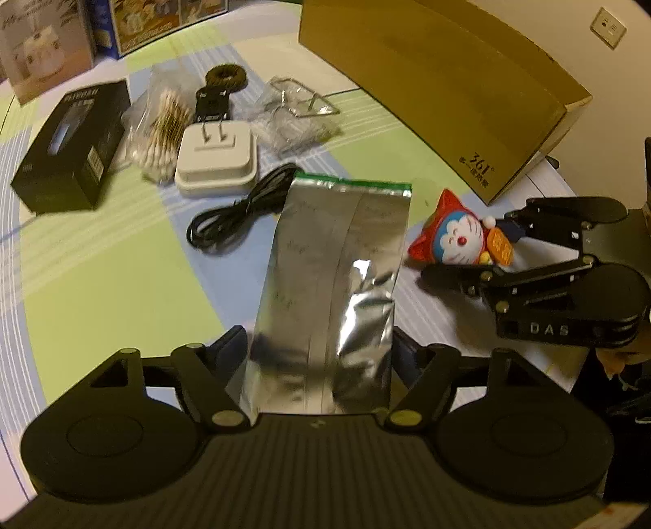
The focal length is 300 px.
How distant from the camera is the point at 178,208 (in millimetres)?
210

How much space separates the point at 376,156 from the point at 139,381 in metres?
0.256

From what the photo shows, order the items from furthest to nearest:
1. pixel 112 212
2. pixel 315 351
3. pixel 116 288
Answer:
pixel 112 212 → pixel 116 288 → pixel 315 351

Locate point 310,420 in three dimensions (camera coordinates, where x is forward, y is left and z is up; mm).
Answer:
(60, 2, -35)

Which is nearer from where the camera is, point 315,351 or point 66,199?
point 315,351

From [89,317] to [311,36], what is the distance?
39.9 cm

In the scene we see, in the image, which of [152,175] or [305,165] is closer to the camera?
[152,175]

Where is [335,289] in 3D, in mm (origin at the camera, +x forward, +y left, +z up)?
(121, -7, -12)

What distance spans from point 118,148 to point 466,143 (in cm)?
32.3

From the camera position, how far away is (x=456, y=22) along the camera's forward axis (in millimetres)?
324

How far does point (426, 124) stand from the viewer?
0.271 metres

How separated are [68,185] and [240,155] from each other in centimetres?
13.8

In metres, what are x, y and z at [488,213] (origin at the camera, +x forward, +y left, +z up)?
(0.256, -0.163, 0.043)

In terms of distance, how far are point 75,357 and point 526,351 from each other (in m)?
0.336

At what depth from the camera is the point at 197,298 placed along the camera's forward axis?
0.183 metres

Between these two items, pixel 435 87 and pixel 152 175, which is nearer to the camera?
pixel 152 175

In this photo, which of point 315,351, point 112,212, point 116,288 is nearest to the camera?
point 315,351

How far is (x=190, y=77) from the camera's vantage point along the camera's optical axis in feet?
0.931

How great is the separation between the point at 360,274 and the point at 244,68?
1.026 ft

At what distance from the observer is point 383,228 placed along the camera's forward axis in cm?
12.3

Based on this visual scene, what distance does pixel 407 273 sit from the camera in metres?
0.213

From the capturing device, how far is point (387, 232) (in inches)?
4.83

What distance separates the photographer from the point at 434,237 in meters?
0.180
